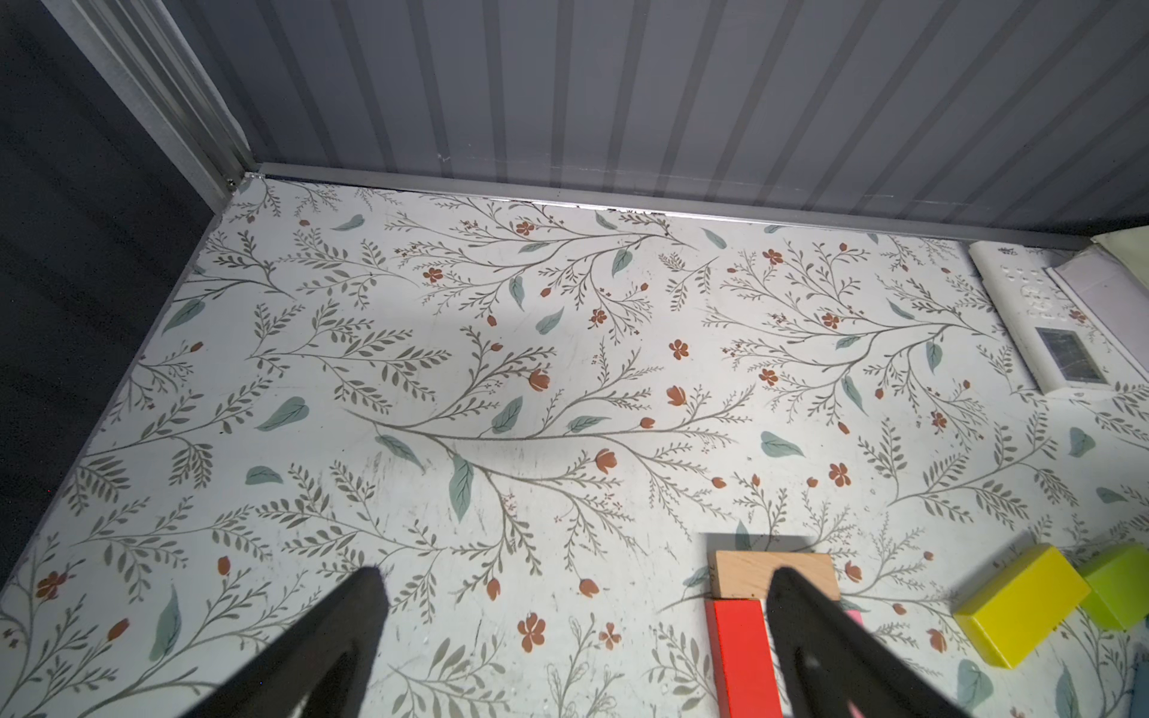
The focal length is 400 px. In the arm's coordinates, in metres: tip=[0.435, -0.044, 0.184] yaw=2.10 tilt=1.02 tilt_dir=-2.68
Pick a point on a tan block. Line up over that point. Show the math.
Tan block: at (739, 572)
Spot straight below the gripper: (543, 606)
Offset right in the image: about 0.117 m
Offset up in the image: about 0.015 m
Image right, in the arm's axes = (cos(yaw), sin(yaw)) = (cos(2.10), sin(2.10)) = (-0.505, 0.863)
Image up, in the arm's axes = (-sin(yaw), cos(yaw)) = (-0.863, -0.505)
Move = offset right * image right + offset up * image up = 0.117 * (-0.505, 0.863) + 0.015 * (-0.863, -0.505) = (-0.072, 0.093) m
Goal = tip + move = (0.435, -0.044) + (-0.072, 0.093) = (0.363, 0.049) m
Length of the move = sqrt((-0.072)^2 + 0.093^2) = 0.118 m
Already lined up (within 0.02 m)? 0.118 >= 0.02, so no
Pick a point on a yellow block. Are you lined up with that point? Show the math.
Yellow block: at (1031, 596)
Spot straight below the gripper: (543, 606)
Offset right in the image: about 0.305 m
Offset up in the image: about 0.002 m
Image right, in the arm's axes = (cos(yaw), sin(yaw)) = (cos(2.10), sin(2.10)) = (-0.505, 0.863)
Image up, in the arm's axes = (-sin(yaw), cos(yaw)) = (-0.863, -0.505)
Move = offset right * image right + offset up * image up = 0.305 * (-0.505, 0.863) + 0.002 * (-0.863, -0.505) = (-0.156, 0.262) m
Goal = tip + move = (0.435, -0.044) + (-0.156, 0.262) = (0.279, 0.218) m
Length of the move = sqrt((-0.156)^2 + 0.262^2) = 0.305 m
Lined up (within 0.02 m)? 0.305 >= 0.02, so no
